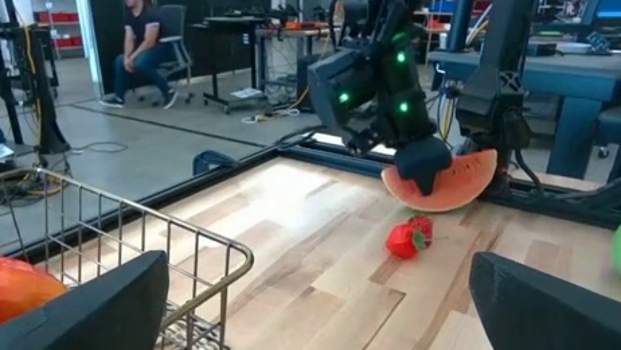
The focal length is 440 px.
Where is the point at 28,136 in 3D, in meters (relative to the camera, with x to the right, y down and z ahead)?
(-2.281, -0.312, 3.373)

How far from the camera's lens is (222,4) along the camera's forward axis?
4.682m

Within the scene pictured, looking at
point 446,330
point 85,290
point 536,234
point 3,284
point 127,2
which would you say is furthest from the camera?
point 127,2

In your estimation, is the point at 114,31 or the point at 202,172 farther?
the point at 114,31

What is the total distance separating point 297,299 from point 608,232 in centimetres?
41.9

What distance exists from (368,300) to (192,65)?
5244 mm

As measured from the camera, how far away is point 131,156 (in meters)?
3.269

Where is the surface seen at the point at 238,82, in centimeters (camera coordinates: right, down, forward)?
(-89.0, -112.2, 533.2)

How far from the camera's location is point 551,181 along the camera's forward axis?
2.365 ft

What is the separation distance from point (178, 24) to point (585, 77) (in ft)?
14.855

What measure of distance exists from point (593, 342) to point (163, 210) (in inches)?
23.05

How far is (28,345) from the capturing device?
58 millimetres

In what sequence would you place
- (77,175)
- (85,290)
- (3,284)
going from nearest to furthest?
1. (85,290)
2. (3,284)
3. (77,175)

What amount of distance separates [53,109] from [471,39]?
126.99 inches

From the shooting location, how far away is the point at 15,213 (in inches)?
96.09

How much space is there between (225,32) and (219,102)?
720 mm

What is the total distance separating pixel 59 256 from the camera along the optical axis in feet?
1.575

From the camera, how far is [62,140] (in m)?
3.364

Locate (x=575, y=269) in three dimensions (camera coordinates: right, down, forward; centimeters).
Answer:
(28.7, 10.3, 48.4)

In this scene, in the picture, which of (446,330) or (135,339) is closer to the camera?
(135,339)

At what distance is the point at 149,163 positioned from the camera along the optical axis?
10.353 feet

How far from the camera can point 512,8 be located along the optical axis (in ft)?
1.829
